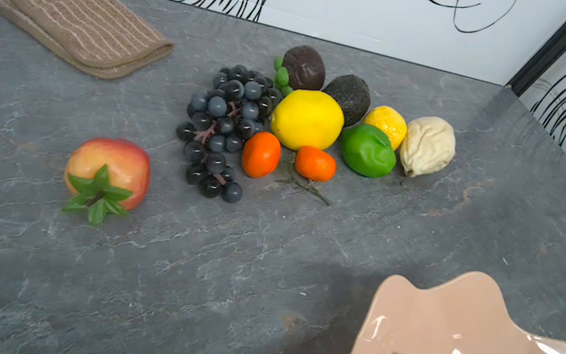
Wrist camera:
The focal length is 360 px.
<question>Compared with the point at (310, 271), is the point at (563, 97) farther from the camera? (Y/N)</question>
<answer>Y</answer>
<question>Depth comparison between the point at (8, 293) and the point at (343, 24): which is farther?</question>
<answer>The point at (343, 24)</answer>
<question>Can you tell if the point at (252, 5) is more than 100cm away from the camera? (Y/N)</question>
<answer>N</answer>
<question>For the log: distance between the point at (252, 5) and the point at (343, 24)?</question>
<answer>17.0cm</answer>
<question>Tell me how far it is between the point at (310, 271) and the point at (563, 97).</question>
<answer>75.1cm</answer>
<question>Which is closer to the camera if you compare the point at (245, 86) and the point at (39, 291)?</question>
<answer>The point at (39, 291)</answer>
